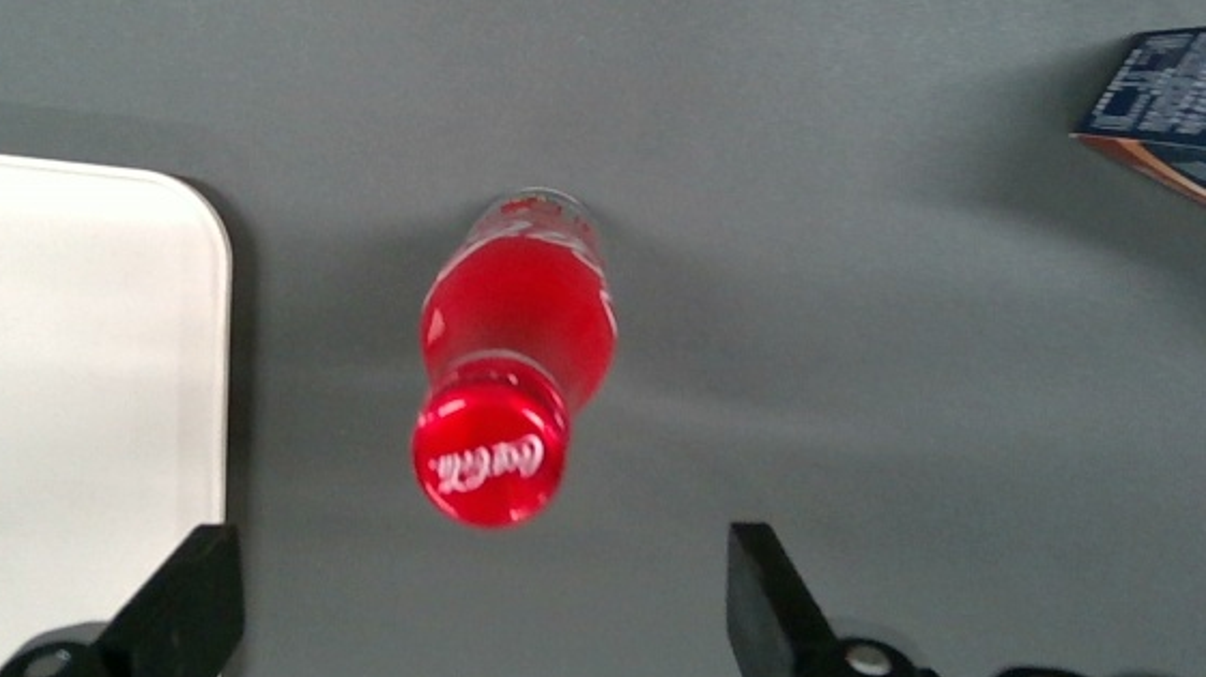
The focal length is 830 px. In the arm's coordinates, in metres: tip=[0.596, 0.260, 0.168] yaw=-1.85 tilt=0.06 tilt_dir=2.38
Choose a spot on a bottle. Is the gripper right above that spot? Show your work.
Bottle: pixel (514, 351)
Where the gripper would land: (518, 305)
Gap right in the picture: about 0.008 m
Gap up in the picture: about 0.031 m (as if seen from straight overhead; perspective puts the point's pixel below the landing spot)
Picture right, in the arm's axes = (cos(yaw), sin(yaw)) = (cos(-1.85), sin(-1.85)) = (-0.276, -0.961)
Picture up, in the arm's axes = (-sin(yaw), cos(yaw)) = (0.961, -0.276)
Move = gap right * picture right + gap up * picture up = 0.008 * (-0.276, -0.961) + 0.031 * (0.961, -0.276) = (0.028, -0.016) m
Target = tip + move = (0.596, 0.260) + (0.028, -0.016) = (0.624, 0.244) m
Distance to move = sqrt(0.028^2 + (-0.016)^2) = 0.032 m
Lined up (within 0.02 m)? 0.032 >= 0.02, so no
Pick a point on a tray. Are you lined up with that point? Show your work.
Tray: pixel (3, 383)
Where the gripper would land: (518, 305)
Gap right in the picture: about -0.218 m
Gap up in the picture: about -0.030 m
Picture right, in the arm's axes = (cos(yaw), sin(yaw)) = (cos(-1.85), sin(-1.85)) = (-0.276, -0.961)
Picture up, in the arm's axes = (-sin(yaw), cos(yaw)) = (0.961, -0.276)
Move = gap right * picture right + gap up * picture up = -0.218 * (-0.276, -0.961) + (-0.030) * (0.961, -0.276) = (0.031, 0.218) m
Target = tip + move = (0.596, 0.260) + (0.031, 0.218) = (0.627, 0.478) m
Distance to move = sqrt(0.031^2 + 0.218^2) = 0.220 m
Lined up (within 0.02 m)? 0.220 >= 0.02, so no
